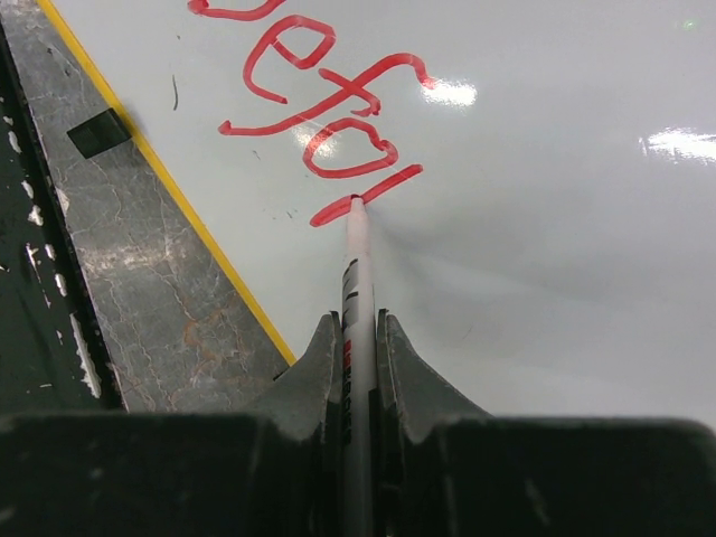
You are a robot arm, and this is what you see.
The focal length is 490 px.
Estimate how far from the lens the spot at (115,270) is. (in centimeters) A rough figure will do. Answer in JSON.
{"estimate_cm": 24}
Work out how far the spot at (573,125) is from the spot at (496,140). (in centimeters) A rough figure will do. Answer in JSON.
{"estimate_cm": 2}
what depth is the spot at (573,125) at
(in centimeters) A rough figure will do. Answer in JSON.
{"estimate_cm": 14}
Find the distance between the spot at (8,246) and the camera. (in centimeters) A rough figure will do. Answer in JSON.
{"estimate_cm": 22}
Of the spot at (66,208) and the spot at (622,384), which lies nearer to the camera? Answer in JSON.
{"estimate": "spot at (622,384)"}
